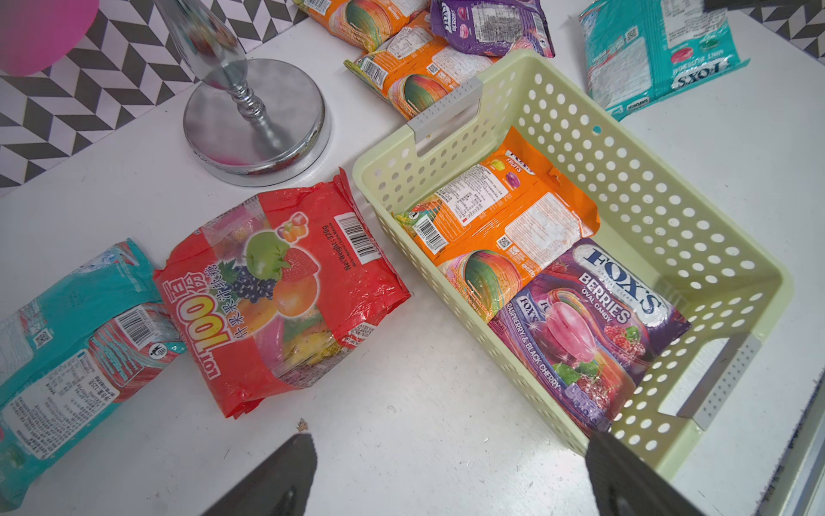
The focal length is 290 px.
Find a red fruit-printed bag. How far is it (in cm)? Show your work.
Pixel: (277, 295)
Endpoints: (236, 206), (326, 371)
Size in pixels = √((326 - 236)² + (371 - 206)²) = 188 px
Actual size ≈ 14.9 cm
Distance = focal length × actual size / size in pixels = 290 × 14.9 / 188 = 23.0 cm
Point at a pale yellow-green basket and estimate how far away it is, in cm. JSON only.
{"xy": [713, 213], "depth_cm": 22.7}
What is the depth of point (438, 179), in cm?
31.1
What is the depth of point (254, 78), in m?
0.32
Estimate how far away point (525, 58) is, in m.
0.27
